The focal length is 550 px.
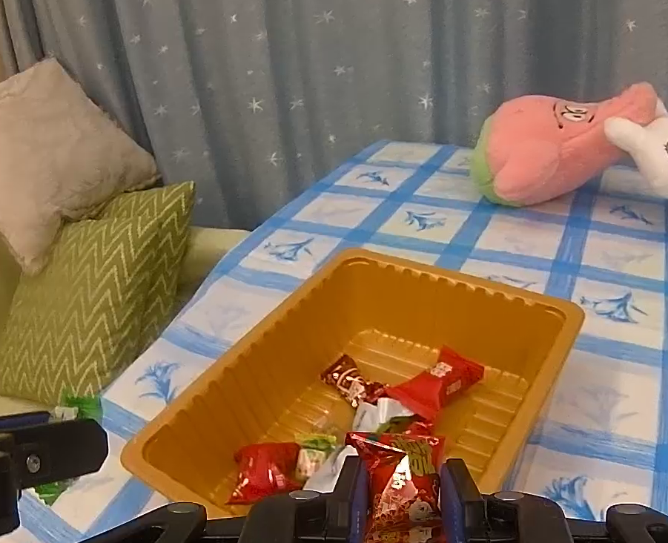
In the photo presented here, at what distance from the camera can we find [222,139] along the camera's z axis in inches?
47.54

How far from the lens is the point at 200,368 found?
48.3cm

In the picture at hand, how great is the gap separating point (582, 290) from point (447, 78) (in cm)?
51.0

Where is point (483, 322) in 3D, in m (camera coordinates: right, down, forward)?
(0.117, 0.039, 0.423)

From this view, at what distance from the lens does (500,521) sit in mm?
88

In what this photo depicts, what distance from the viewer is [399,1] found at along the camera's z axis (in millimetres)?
826

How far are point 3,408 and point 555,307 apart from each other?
1.059 m

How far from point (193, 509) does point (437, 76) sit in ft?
2.900

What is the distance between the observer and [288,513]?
0.086 metres

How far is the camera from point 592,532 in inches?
3.12

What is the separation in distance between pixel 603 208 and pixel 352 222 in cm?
31.7

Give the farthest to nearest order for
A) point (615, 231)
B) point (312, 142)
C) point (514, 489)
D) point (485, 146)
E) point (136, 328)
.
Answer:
1. point (312, 142)
2. point (136, 328)
3. point (485, 146)
4. point (615, 231)
5. point (514, 489)

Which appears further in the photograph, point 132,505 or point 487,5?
point 487,5

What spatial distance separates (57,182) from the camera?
40.63 inches

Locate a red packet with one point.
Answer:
[405,494]

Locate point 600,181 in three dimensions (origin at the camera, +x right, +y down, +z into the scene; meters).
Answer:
(0.373, -0.137, 0.716)

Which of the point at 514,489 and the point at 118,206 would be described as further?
the point at 118,206

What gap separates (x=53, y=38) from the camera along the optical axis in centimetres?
119.2
